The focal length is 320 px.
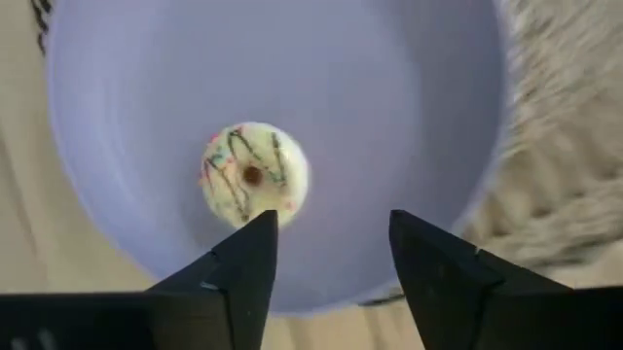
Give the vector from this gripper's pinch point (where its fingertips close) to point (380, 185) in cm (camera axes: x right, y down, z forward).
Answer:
(2.3, -1.3, 4.1)

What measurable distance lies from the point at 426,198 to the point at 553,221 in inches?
2.73

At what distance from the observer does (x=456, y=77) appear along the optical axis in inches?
5.36

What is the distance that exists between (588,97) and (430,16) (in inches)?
3.41

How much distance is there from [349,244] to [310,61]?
9.0cm

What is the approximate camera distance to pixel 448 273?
0.231ft

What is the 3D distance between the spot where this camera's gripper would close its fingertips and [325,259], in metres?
0.05

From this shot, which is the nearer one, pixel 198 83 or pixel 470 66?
pixel 470 66

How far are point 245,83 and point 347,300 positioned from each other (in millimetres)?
112

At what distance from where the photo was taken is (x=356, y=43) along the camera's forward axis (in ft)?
0.49

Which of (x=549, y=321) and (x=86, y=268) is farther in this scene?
(x=86, y=268)

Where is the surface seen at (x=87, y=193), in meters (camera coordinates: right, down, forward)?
(-0.101, 0.010, 0.142)

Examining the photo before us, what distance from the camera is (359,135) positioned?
0.15 m

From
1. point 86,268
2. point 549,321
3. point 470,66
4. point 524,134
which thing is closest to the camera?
point 549,321

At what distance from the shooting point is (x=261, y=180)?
0.460 feet

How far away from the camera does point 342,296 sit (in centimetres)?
13.7

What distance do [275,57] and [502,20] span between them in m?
0.10

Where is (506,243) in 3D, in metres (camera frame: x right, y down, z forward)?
(0.098, 0.035, 0.155)

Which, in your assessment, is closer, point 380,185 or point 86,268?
point 380,185

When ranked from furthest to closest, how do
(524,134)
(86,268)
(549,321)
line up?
(86,268)
(524,134)
(549,321)

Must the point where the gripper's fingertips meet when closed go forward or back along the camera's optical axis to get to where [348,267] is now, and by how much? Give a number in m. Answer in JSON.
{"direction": "forward", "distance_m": 0.035}

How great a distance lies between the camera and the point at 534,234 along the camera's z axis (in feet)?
0.51

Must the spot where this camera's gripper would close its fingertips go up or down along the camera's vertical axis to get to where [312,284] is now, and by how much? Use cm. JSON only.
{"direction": "down", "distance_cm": 3.2}

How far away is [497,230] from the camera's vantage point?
0.16m

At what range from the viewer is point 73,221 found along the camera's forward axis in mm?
178

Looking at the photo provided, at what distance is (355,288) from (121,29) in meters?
0.16

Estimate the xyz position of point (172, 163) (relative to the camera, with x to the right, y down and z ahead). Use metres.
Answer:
(-0.069, -0.005, 0.159)
